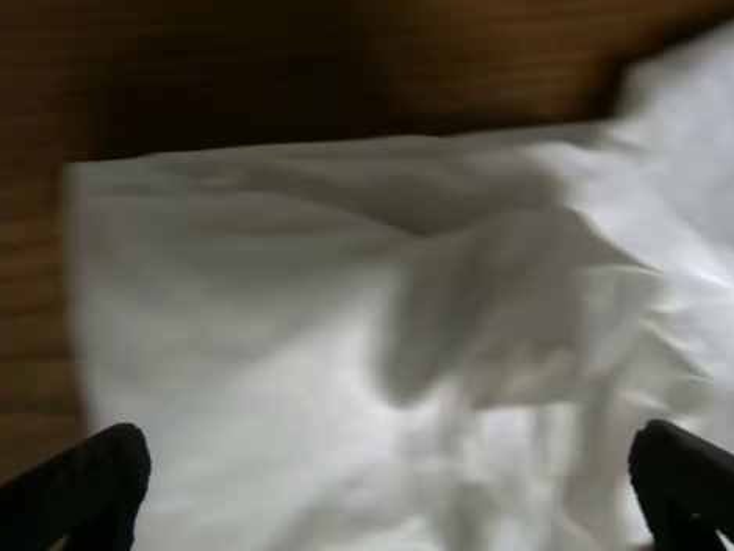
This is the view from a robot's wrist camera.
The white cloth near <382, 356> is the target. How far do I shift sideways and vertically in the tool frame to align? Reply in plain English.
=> The gripper should go 3 millimeters left and 36 millimeters down.
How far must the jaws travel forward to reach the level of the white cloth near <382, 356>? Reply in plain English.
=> 80 millimeters forward.
